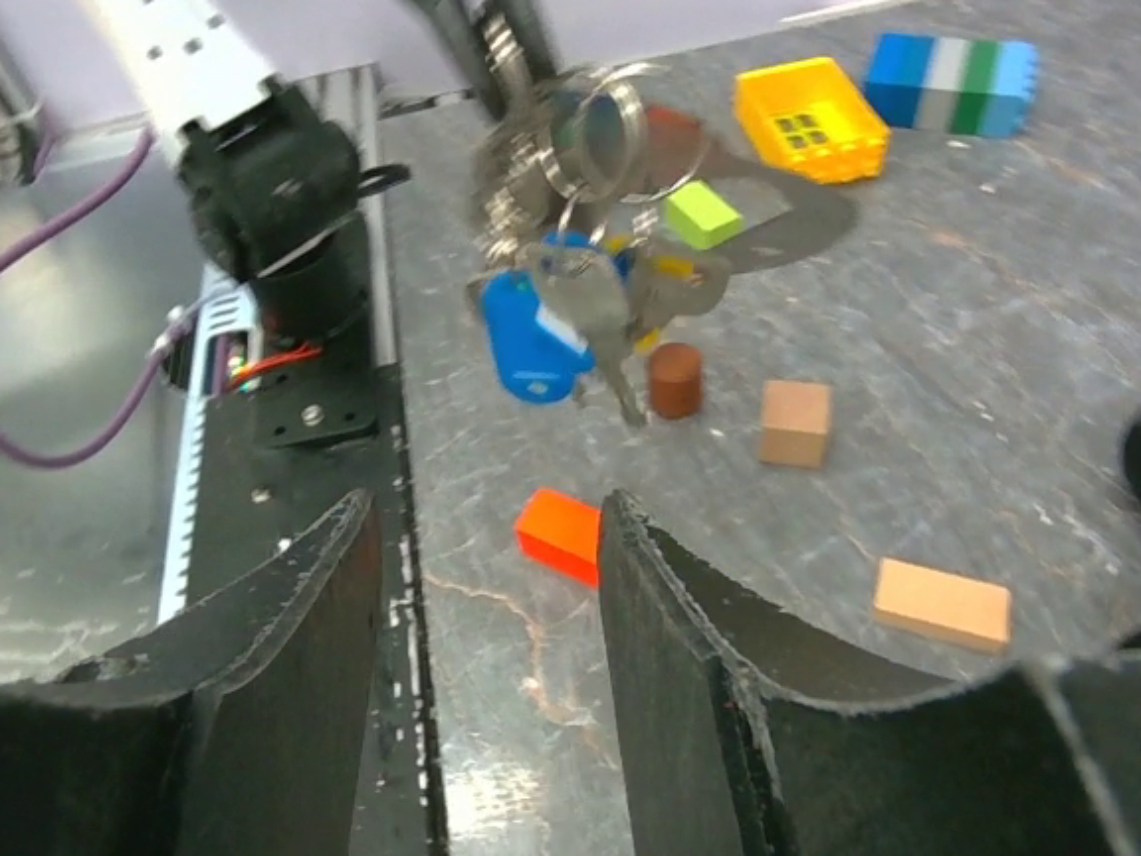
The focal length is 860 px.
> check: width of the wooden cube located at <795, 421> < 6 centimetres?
yep
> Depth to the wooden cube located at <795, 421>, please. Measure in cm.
40.6
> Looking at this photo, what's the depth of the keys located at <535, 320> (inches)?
6.7
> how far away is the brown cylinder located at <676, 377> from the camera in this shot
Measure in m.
0.431
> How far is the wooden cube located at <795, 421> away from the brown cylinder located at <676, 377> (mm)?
61
